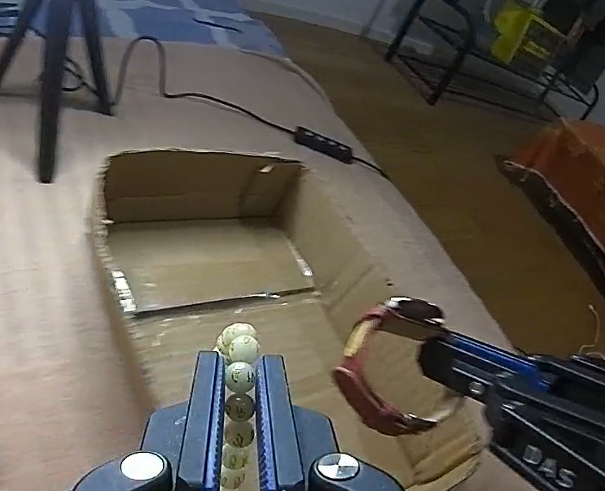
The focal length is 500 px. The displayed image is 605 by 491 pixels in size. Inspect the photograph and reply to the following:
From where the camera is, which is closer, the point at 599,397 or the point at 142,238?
the point at 599,397

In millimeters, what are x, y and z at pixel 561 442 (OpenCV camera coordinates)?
(79, 58, 127)

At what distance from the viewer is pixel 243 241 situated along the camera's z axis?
381 mm

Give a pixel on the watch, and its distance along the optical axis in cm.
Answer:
(386, 371), 32.9 cm

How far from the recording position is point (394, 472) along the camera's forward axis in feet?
0.97

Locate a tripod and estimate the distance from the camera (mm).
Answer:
[60,54], 319 mm

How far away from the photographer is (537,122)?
8.190 ft

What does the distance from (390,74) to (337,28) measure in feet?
1.21

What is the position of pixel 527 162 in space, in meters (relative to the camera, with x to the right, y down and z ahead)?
(0.795, -0.286, 1.623)

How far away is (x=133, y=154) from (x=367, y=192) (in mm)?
288

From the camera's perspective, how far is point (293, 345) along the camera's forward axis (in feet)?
1.10

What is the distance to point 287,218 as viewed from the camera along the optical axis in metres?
0.40

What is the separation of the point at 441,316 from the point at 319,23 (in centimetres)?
202.1

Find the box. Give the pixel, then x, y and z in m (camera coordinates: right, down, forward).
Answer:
(341, 233), at (0.029, -0.009, 0.365)

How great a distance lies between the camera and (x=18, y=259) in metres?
0.29

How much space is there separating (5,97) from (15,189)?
0.13m

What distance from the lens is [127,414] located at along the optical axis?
0.835 ft

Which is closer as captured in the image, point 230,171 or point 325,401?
point 325,401

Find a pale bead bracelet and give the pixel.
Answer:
(239, 380)

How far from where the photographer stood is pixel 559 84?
232.4 centimetres

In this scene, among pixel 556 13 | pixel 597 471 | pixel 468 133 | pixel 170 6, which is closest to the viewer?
pixel 597 471
